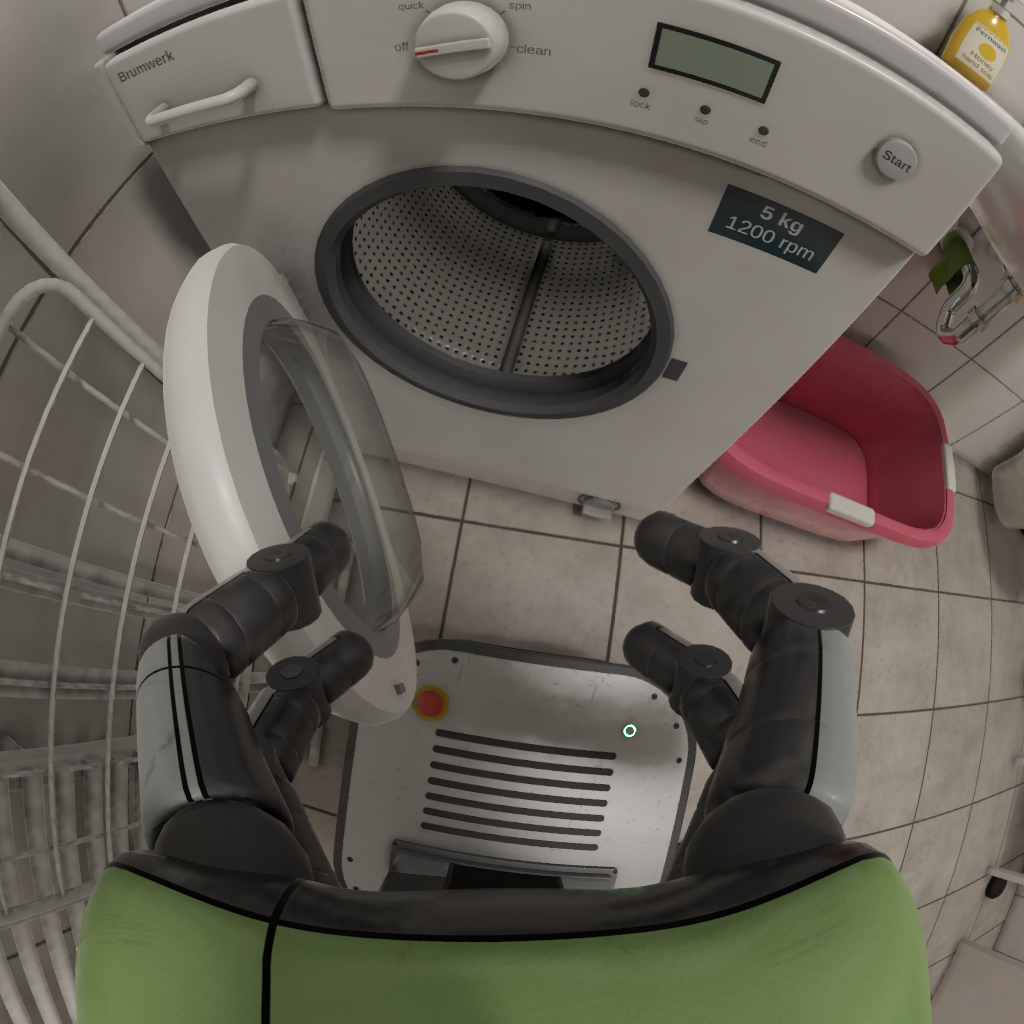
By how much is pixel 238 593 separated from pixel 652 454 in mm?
562

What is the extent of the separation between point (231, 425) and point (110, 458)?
396mm

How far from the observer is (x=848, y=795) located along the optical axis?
1.42 inches

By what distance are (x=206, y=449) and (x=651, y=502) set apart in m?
0.68

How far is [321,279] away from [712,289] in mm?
350

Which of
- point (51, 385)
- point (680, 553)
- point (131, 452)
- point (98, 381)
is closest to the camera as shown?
point (680, 553)

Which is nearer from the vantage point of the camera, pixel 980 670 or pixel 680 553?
pixel 680 553

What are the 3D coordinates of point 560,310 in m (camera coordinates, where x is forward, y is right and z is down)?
(0.676, 0.075, -0.312)

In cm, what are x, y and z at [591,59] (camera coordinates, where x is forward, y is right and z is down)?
(15.3, 4.0, -22.7)

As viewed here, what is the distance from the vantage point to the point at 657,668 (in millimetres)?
124

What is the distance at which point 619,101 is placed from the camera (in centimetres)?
17.4

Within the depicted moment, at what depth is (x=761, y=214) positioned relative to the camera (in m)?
0.22

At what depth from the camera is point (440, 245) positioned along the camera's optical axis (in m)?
0.65

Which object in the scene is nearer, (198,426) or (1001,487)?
(198,426)

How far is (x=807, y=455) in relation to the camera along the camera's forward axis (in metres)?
0.93

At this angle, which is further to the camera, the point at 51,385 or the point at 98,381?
the point at 98,381

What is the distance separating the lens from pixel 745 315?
0.31 m

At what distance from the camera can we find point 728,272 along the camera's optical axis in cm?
28.0

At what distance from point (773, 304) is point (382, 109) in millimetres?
308

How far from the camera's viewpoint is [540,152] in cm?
23.0

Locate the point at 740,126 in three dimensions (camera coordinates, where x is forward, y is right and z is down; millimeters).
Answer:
(165, 120, -202)

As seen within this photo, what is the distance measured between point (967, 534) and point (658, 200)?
1397mm

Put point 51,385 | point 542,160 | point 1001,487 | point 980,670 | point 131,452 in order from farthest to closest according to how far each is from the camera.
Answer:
point 1001,487 > point 980,670 > point 131,452 > point 51,385 > point 542,160
